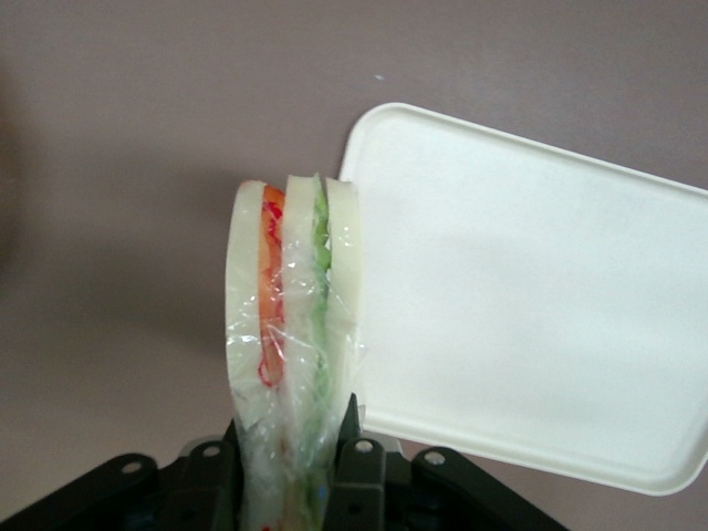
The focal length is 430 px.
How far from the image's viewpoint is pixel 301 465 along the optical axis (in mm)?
116

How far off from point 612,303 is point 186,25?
0.392m

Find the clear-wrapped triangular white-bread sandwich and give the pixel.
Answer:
(289, 355)

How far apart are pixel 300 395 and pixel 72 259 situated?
1.046 feet

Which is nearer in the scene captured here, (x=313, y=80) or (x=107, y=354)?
(x=313, y=80)

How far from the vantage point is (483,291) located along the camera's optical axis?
1.155 ft

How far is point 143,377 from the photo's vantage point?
37.8 centimetres

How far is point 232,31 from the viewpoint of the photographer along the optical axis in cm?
30.2

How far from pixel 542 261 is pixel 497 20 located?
18.2 centimetres

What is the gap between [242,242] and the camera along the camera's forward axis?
12.9 centimetres

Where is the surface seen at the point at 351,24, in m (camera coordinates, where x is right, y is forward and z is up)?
(-0.004, 0.300, 0.173)

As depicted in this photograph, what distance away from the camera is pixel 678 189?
0.329 metres

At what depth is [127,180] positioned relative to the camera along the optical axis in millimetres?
331

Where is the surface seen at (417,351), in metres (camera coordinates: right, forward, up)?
(0.052, 0.367, -0.068)

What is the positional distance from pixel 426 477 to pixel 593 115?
31.0 cm

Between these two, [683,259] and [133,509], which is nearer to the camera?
[133,509]

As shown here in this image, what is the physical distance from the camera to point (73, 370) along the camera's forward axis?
1.235 feet
